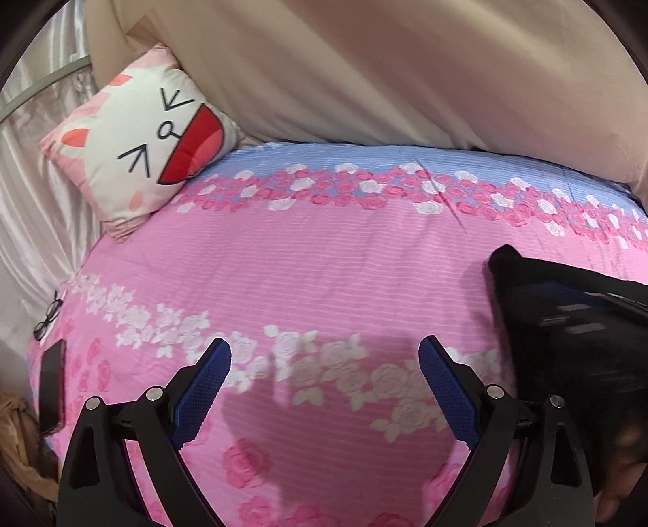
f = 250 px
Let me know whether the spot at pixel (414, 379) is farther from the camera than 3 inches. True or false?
True

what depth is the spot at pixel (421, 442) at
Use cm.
Approximately 12.3 centimeters

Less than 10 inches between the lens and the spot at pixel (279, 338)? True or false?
True

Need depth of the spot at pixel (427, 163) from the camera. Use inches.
Approximately 13.9 inches

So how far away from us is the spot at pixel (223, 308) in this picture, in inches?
Approximately 8.7 inches

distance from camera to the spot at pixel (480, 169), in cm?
Approximately 32.8 centimeters

